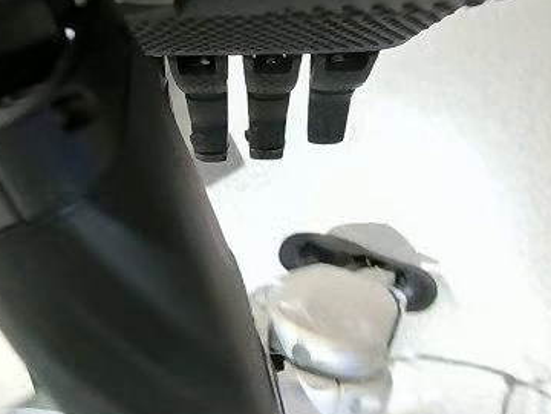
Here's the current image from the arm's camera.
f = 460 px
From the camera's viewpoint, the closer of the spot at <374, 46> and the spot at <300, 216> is the spot at <374, 46>.
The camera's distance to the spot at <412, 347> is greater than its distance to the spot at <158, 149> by 58.1 centimetres.
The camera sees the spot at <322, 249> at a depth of 63.5 centimetres.
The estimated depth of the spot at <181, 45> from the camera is 8.5 centimetres.
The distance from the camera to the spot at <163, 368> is 7.3 centimetres.
